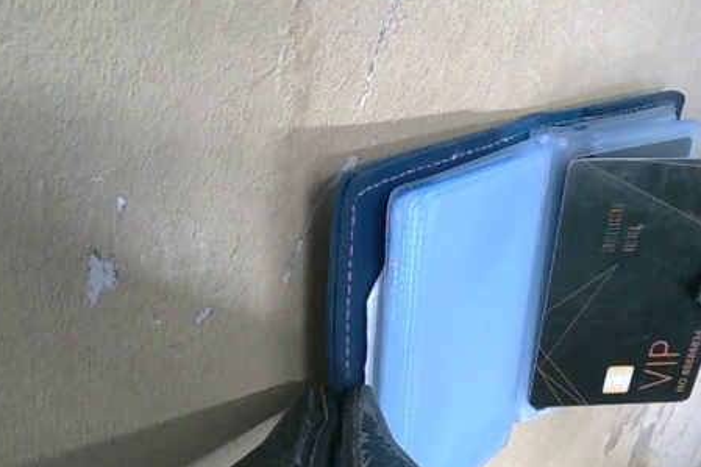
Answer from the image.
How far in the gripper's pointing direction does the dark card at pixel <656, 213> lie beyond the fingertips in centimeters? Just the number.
5.8
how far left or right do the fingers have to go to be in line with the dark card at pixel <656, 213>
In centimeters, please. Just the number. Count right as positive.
8.5
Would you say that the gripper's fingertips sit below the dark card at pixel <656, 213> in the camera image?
yes
